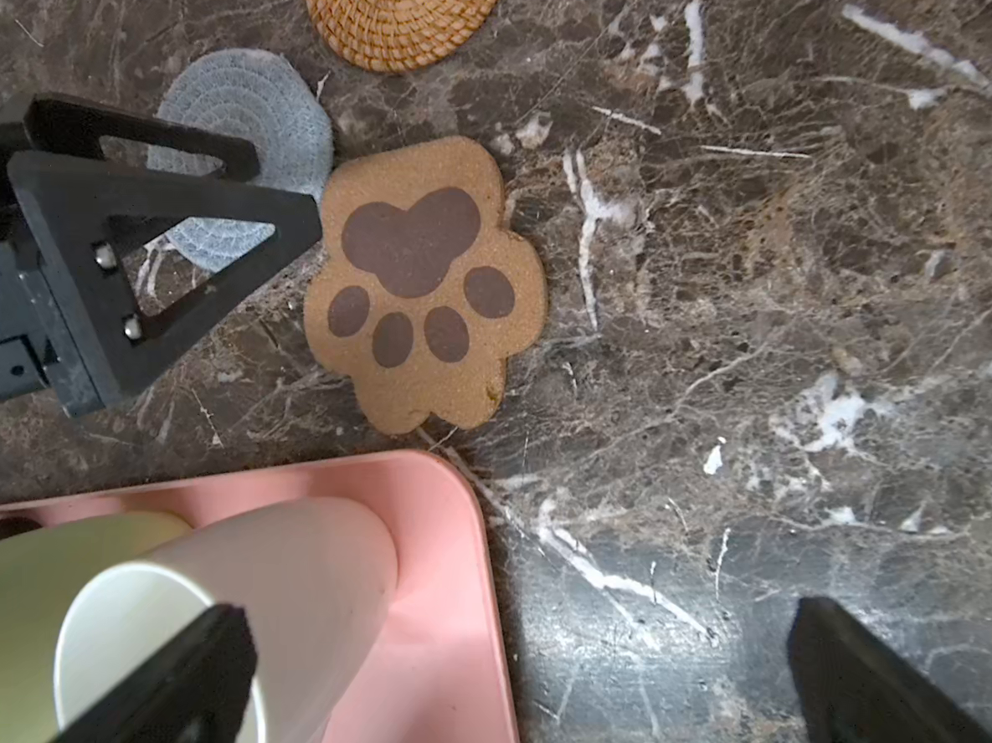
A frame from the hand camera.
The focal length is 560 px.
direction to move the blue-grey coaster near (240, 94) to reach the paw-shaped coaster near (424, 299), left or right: right
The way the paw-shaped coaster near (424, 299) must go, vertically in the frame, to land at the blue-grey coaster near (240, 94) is up.
